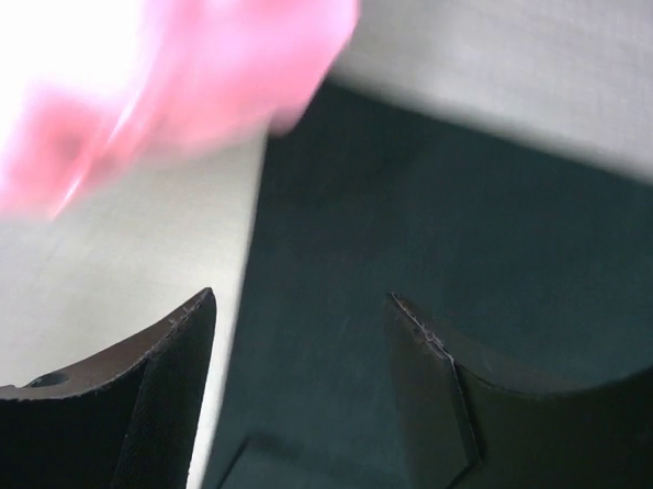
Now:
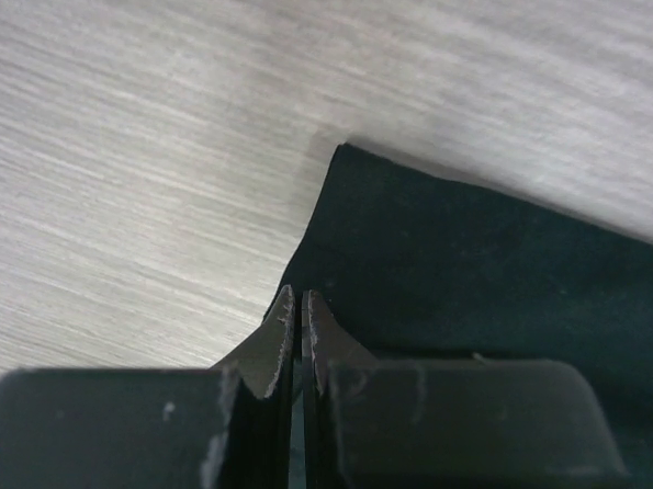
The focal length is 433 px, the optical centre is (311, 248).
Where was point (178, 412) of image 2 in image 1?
on the gripper
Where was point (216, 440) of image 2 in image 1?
on the gripper
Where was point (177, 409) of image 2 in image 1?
on the gripper
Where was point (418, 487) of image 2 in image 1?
on the gripper
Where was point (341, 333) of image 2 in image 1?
on the gripper
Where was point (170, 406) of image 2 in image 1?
on the gripper
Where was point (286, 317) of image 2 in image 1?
on the gripper
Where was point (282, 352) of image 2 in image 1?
on the gripper
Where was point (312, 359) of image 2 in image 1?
on the gripper
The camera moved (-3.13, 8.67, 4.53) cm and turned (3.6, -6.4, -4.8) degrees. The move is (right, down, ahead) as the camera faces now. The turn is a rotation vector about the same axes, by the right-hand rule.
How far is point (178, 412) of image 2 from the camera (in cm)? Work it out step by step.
Same point in image 1: it moves with the camera, so can't triangulate
Estimated depth: about 3.2 cm
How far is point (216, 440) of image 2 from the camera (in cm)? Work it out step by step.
Same point in image 1: it moves with the camera, so can't triangulate
Estimated depth: about 3.3 cm
